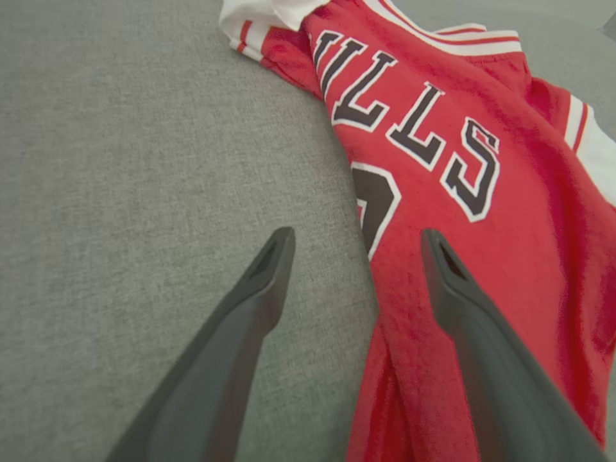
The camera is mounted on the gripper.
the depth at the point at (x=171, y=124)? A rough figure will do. That's 16 cm.
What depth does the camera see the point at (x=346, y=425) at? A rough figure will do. Roughly 11 cm.
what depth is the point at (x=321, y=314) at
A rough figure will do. The depth is 13 cm.
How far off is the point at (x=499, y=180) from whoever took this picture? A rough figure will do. 14 cm or so.
